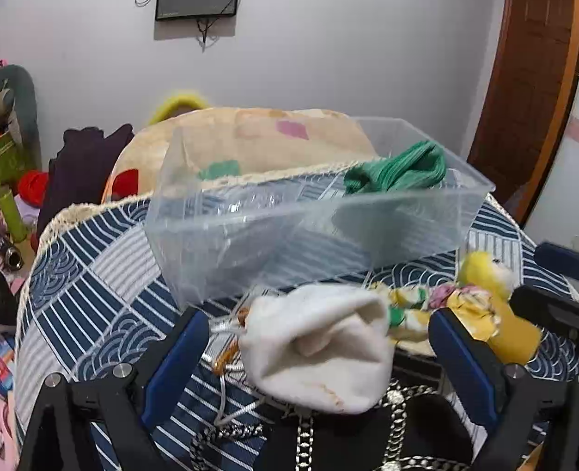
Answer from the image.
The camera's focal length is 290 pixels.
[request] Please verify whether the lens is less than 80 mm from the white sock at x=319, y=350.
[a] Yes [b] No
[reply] [b] No
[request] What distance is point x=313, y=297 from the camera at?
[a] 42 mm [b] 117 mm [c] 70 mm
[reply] [b] 117 mm
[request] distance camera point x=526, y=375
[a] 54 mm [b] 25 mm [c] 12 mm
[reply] [a] 54 mm
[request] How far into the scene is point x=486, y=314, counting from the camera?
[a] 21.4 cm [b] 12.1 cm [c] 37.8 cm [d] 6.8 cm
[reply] [b] 12.1 cm
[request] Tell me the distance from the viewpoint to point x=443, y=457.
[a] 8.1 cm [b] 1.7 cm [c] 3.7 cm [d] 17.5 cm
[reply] [a] 8.1 cm
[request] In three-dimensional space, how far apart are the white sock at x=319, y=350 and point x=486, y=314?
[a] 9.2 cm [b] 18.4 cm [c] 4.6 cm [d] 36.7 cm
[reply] [a] 9.2 cm
